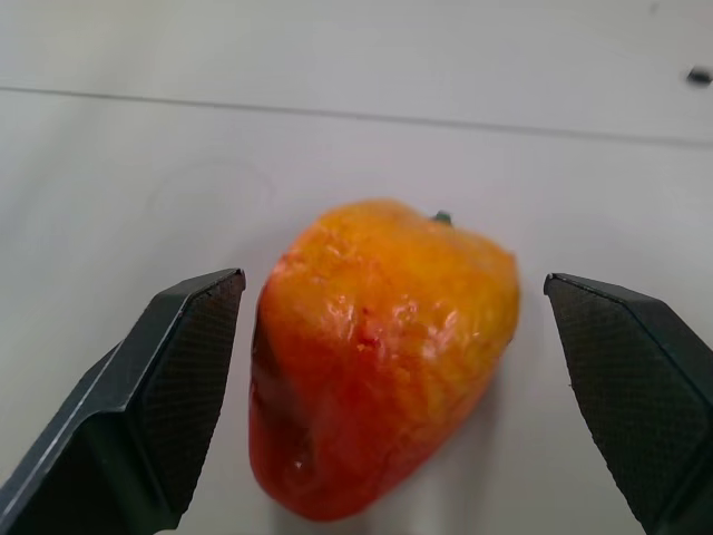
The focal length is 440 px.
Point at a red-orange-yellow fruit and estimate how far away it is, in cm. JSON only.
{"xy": [384, 357], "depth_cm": 7.7}
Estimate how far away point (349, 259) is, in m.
0.091
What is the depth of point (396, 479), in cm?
8.6
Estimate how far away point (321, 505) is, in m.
0.084
